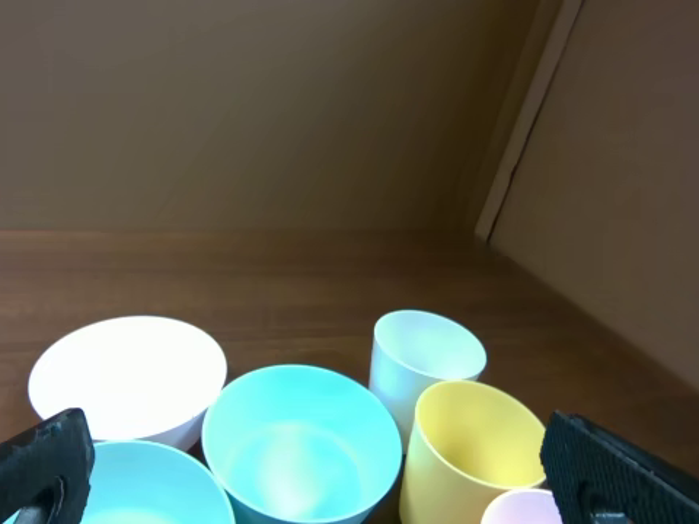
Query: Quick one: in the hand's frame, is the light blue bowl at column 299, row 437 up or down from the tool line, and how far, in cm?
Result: Shift 18.3 cm down.
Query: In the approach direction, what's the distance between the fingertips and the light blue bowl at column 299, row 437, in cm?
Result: I'd say 18.2 cm.
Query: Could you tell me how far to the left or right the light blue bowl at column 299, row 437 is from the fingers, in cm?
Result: Should be 2.2 cm to the left.
